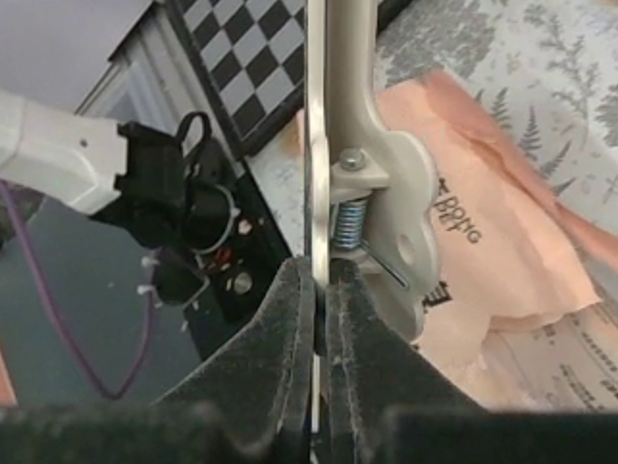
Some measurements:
depth of the spot at pixel (x=16, y=87) (centimeters) = 90.7
lens-to-spot at pixel (x=563, y=278) distance (centimeters) = 38.0
range to the spot at pixel (x=566, y=195) (centimeters) = 51.3
